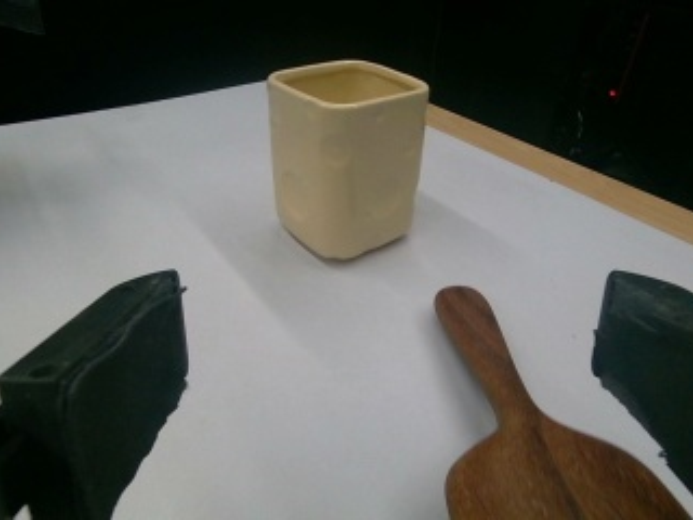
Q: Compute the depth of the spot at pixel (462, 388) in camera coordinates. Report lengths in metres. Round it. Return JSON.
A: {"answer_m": 0.24}
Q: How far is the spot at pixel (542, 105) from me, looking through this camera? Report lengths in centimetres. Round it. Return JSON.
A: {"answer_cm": 152}
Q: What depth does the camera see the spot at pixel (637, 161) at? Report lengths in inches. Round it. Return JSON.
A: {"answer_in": 66}
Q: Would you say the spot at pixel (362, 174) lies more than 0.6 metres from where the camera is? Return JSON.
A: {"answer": false}
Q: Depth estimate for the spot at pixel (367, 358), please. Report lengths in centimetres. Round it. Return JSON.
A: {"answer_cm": 26}
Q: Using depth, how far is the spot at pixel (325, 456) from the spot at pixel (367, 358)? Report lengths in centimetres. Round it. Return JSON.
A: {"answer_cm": 6}
